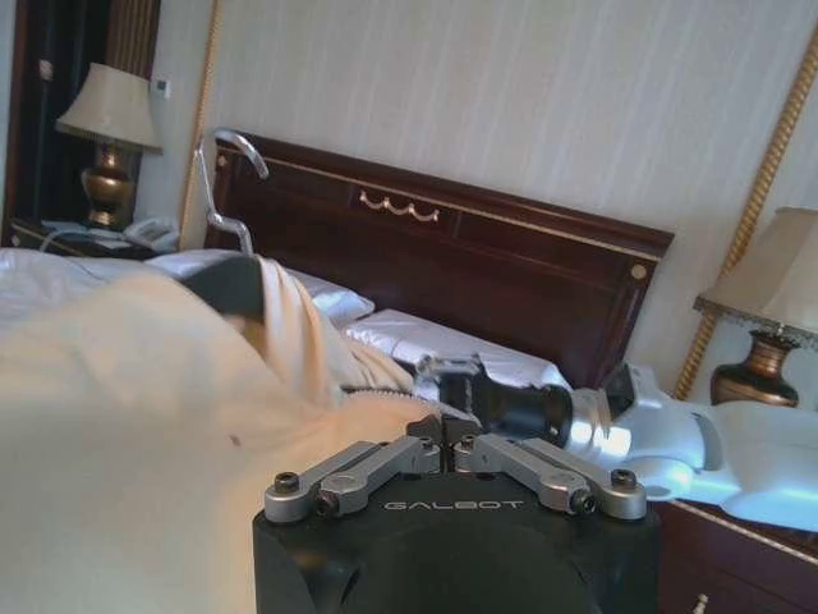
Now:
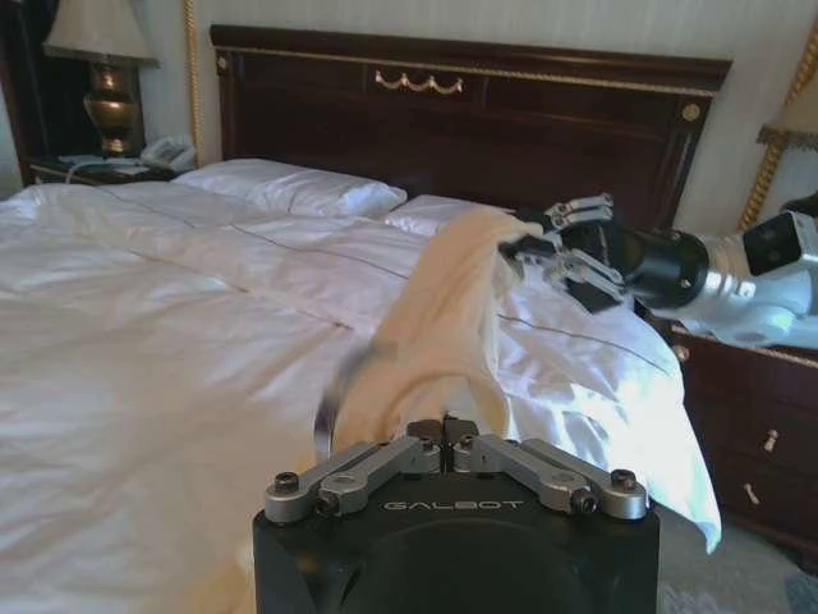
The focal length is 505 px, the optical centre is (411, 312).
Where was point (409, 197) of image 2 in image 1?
[376, 309]
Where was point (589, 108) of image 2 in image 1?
[550, 254]
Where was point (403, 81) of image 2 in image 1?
[385, 203]
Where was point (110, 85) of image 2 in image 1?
[111, 164]
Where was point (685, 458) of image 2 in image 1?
out of view
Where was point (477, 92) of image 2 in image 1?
[450, 224]
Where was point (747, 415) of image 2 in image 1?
[678, 574]
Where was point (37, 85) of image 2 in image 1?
[42, 151]
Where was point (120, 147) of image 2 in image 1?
[107, 220]
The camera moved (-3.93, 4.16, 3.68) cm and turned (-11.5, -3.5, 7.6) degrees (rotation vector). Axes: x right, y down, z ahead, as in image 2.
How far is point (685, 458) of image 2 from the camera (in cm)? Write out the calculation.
In image 1: out of view, so can't triangulate
Estimated depth ≈ 74.8 cm
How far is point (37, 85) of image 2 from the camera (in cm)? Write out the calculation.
In image 1: (42, 151)
Lens distortion: small
Without the rotation = (42, 151) rotated by (11.5, 3.5, -7.6) degrees = (36, 93)
Disparity in y = 93 - 85 = 8 px, too small to triangulate
Estimated depth ≈ 303.0 cm
